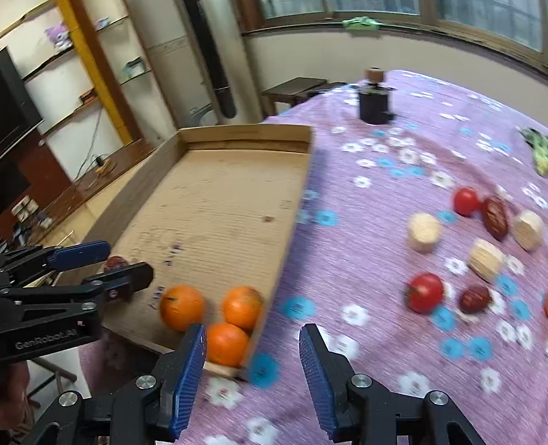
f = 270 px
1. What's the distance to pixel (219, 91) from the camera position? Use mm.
1797 mm
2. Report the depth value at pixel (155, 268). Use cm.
24.2 cm
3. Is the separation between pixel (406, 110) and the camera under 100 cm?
yes
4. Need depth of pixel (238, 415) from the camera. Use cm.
14.4 cm
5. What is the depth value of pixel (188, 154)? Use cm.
39.5 cm
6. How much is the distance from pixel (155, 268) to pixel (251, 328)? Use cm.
12.3 cm
